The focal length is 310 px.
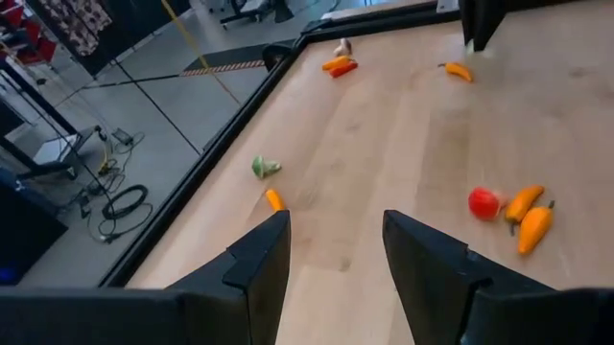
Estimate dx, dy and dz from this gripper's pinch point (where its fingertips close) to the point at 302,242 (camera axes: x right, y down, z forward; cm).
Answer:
(-1.7, 5.1, 21.8)

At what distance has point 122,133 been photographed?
109.59 inches

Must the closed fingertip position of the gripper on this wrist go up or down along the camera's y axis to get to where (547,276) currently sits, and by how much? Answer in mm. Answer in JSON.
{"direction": "down", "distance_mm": 58}

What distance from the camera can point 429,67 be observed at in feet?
1.616

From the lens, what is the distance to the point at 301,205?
0.366 metres

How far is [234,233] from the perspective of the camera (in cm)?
36.8

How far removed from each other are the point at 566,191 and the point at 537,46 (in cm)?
27.8

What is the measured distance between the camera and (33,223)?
6.138ft

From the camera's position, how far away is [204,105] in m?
2.703

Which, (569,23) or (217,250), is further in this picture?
(569,23)

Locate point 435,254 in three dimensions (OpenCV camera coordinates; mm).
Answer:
(29, 18, 72)

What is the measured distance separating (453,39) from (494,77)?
14.7 cm

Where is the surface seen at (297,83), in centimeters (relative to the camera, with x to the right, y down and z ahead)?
(-2.2, -17.6, 59.3)

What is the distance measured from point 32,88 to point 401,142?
327.7 cm

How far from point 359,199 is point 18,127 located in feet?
13.270

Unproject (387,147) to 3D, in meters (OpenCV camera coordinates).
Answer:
(0.098, -0.036, 0.392)

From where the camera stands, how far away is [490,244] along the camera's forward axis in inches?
10.43

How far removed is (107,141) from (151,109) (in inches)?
19.61

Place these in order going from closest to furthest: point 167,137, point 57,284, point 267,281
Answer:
point 267,281
point 57,284
point 167,137

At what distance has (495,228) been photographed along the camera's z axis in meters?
0.274

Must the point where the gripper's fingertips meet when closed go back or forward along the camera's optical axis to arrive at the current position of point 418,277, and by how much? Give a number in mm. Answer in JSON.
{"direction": "back", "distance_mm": 30}

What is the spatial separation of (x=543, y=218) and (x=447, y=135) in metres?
0.148

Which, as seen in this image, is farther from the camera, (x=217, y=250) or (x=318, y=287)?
(x=217, y=250)

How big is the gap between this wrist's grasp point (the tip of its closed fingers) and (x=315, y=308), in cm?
19.1

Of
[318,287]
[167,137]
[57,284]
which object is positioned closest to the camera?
[318,287]

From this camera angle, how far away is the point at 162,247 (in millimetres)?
388

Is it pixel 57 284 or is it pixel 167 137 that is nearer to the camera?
pixel 57 284
